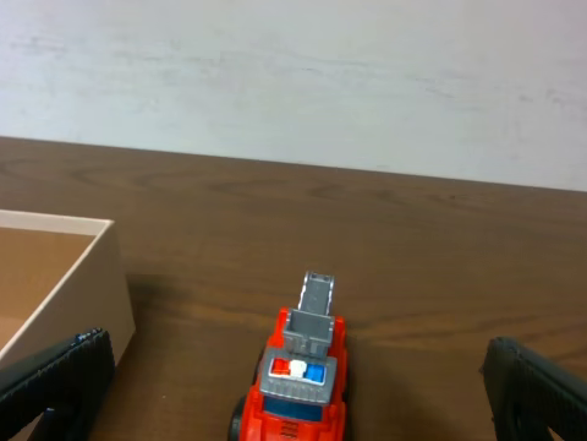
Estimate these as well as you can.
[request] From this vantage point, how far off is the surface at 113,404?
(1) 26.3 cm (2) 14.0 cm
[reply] 1
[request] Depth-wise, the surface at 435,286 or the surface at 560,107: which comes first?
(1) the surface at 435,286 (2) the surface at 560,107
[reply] 1
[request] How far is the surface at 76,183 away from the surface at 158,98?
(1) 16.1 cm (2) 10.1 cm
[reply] 1
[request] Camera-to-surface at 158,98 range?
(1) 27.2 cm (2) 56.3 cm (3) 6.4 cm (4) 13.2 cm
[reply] 2
